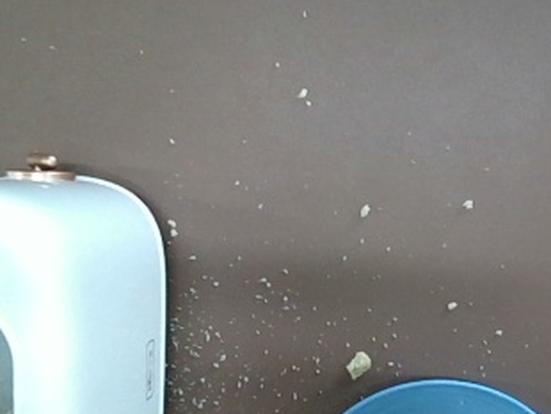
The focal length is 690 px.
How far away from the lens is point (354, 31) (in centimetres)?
44.9

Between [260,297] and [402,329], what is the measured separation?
9.8cm

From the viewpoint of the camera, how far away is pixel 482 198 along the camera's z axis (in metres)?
0.443

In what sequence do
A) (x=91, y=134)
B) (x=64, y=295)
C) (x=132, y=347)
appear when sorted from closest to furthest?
(x=64, y=295) < (x=132, y=347) < (x=91, y=134)

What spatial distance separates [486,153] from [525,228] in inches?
2.21

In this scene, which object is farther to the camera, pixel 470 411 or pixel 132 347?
pixel 470 411

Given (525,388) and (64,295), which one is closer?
(64,295)

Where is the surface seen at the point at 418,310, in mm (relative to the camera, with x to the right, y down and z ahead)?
(97, 69, 452)

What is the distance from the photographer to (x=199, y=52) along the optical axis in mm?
464

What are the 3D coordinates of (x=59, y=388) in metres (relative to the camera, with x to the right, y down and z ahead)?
(-0.098, 0.084, 0.325)

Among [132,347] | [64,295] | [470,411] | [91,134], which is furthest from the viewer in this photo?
[91,134]

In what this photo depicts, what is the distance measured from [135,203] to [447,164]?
0.659 ft

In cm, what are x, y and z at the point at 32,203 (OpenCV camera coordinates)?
(-11.2, -0.1, 34.0)

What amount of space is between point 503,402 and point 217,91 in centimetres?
27.6

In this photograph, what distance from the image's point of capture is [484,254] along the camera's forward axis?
17.50 inches

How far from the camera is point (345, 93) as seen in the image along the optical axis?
1.483ft

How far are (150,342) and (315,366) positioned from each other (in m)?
0.111

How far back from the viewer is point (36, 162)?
1.438 ft

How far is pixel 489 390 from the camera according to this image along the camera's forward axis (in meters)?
0.426

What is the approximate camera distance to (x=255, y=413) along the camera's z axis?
1.547ft

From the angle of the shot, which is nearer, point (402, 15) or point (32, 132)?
point (402, 15)

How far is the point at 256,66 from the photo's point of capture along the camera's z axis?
459 millimetres

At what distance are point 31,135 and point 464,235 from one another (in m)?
0.294
